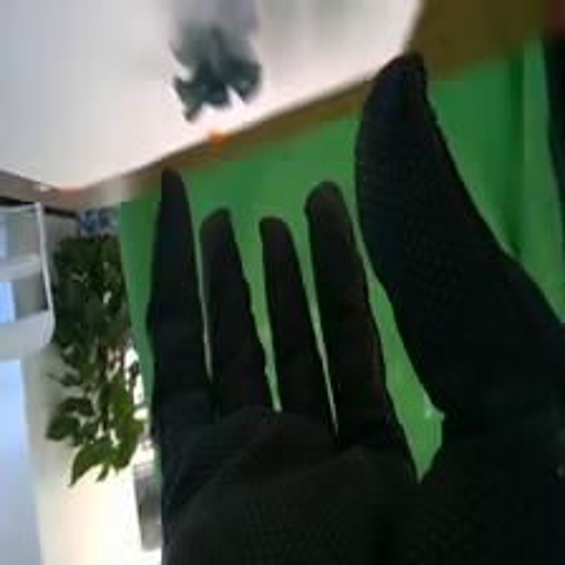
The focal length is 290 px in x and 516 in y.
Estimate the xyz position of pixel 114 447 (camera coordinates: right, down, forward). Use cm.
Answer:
(-167.3, 92.4, 277.5)

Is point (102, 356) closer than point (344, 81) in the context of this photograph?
No

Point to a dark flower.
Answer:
[218,71]

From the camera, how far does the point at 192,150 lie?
253mm

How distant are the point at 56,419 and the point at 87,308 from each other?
606 millimetres

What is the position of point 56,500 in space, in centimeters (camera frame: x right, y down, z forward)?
(-206.7, 112.1, 255.6)

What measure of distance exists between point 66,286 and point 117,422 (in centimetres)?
85.8

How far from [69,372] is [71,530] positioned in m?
0.854

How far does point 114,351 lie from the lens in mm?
2828

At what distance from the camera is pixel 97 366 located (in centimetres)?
269.3

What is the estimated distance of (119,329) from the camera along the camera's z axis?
2828 mm

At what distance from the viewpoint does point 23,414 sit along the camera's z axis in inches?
93.38

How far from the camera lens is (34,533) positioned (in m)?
2.381

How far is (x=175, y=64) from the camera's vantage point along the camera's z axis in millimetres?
157

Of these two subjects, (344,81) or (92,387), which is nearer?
(344,81)

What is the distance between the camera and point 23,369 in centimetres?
236.9

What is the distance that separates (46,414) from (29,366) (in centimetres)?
29.2

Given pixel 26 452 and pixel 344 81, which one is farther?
pixel 26 452
